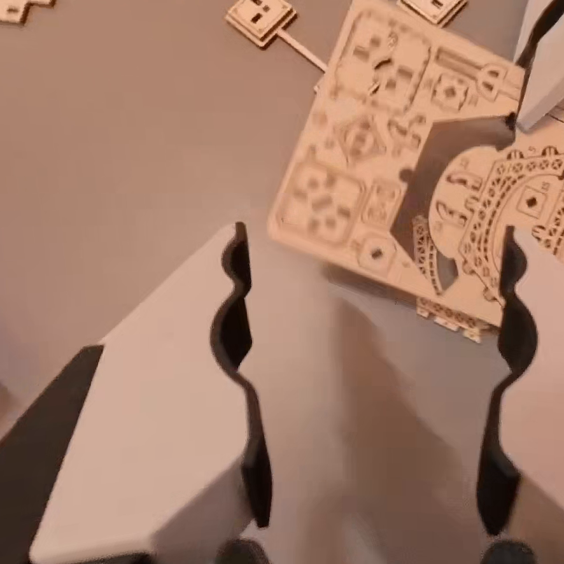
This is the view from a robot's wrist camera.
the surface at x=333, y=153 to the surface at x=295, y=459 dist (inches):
4.9
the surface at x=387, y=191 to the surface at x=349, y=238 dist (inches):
0.9
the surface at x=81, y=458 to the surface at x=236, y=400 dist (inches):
0.9
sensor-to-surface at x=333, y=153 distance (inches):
7.1
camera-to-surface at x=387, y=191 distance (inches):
7.1
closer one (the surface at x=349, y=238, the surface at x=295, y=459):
surface at x=349, y=238
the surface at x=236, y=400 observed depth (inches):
3.3
